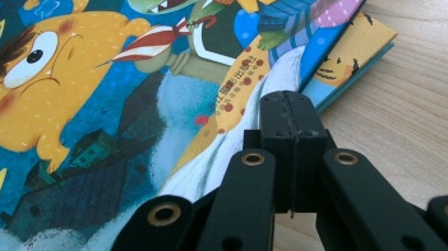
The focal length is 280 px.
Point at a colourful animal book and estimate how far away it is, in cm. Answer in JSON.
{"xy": [364, 43], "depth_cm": 13.1}
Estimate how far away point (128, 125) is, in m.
0.126
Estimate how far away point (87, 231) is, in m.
0.084
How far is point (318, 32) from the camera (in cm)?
13.6
